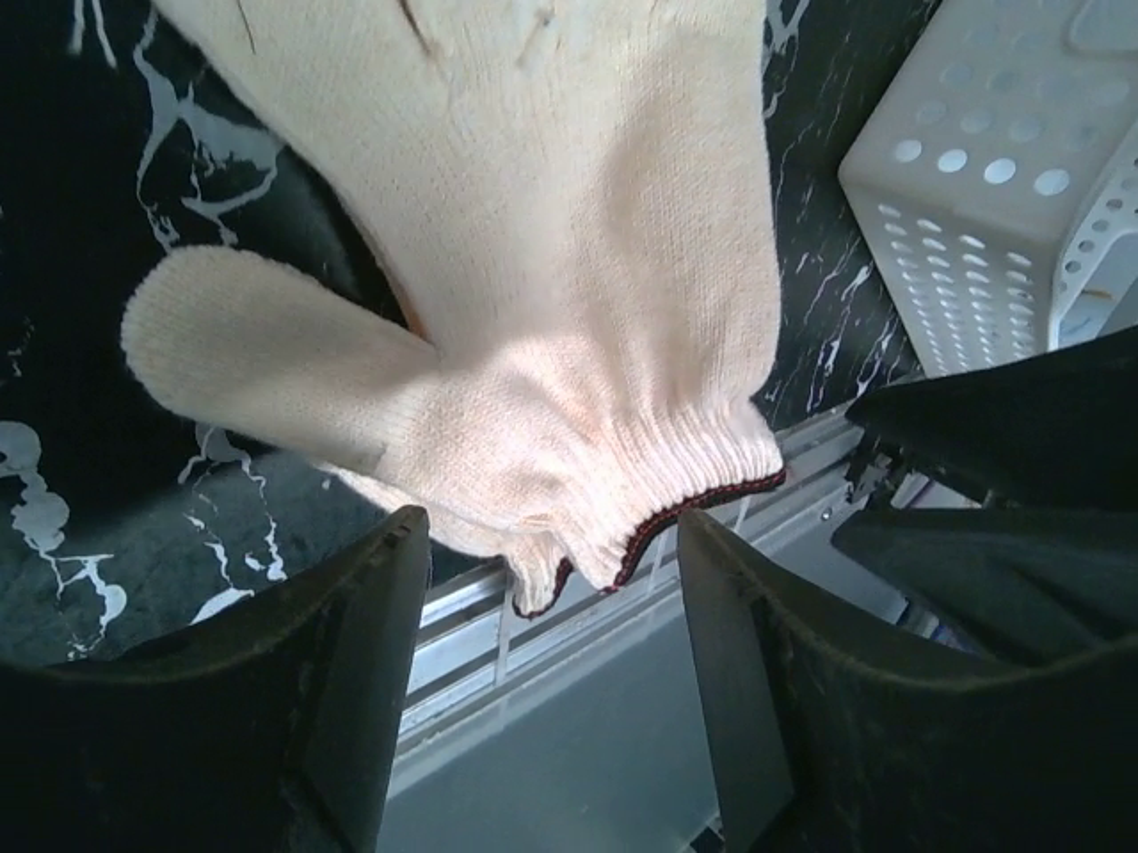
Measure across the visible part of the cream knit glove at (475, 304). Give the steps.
True span ≈ 13.4 cm
Opposite edges: (130, 304), (777, 304)
Span in the image = 777 - 130 = 647 px
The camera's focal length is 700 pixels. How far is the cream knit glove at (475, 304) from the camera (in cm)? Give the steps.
Distance from the camera = focal length * true span / span in the image = 700 * 13.4 / 647 = 14.5 cm
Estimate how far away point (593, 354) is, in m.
0.182
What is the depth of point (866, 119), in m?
0.256
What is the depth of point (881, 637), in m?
0.078
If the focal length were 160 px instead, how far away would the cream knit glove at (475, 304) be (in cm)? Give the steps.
Distance from the camera = focal length * true span / span in the image = 160 * 13.4 / 647 = 3.3 cm
